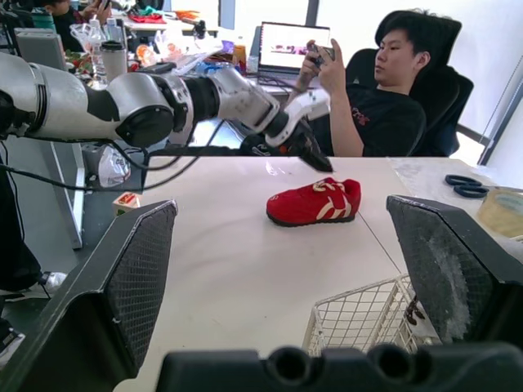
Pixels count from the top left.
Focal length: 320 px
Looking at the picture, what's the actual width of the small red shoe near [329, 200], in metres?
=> 0.065 m wide.
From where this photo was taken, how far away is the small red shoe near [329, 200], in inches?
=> 20.5 in or so.
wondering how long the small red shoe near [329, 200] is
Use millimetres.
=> It's 162 mm long.
